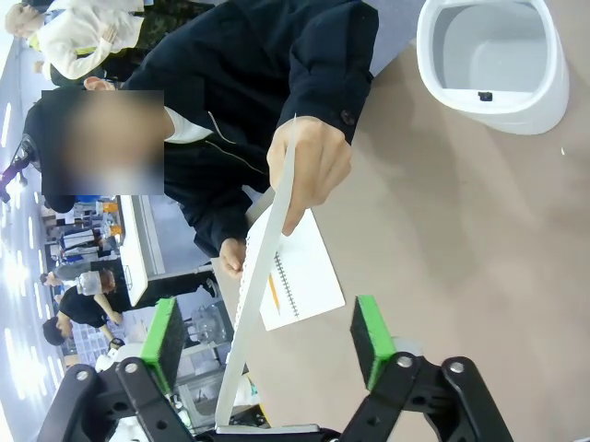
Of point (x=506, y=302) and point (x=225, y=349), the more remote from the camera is point (x=225, y=349).
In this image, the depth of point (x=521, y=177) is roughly 32 cm.
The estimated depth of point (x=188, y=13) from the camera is 152 cm.
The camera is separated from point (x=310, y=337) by 65 cm.
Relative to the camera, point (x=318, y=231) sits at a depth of 60 cm.
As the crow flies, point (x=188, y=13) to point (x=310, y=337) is 177 cm.
